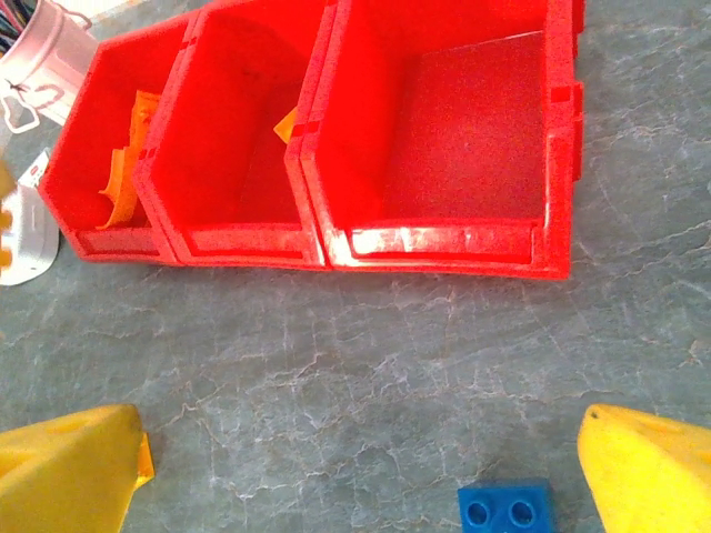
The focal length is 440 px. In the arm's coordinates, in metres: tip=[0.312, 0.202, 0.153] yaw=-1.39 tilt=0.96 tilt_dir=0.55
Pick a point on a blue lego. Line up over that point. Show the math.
Blue lego: pixel (517, 505)
Spot straight below the gripper: (492, 440)
Offset right in the image ≈ 0.014 m
Offset up in the image ≈ -0.023 m
Image right, in the arm's axes = (cos(yaw), sin(yaw)) = (cos(-1.39), sin(-1.39)) = (0.180, -0.984)
Image up, in the arm's axes = (-sin(yaw), cos(yaw)) = (0.984, 0.180)
Move = offset right × image right + offset up × image up = 0.014 × (0.180, -0.984) + (-0.023) × (0.984, 0.180) = (-0.020, -0.018) m
Target = tip + move = (0.312, 0.202) + (-0.020, -0.018) = (0.292, 0.184) m
Distance to move = √((-0.020)² + (-0.018)²) = 0.027 m
Already lined up (within 0.02 m)? 0.027 ≥ 0.02, so no
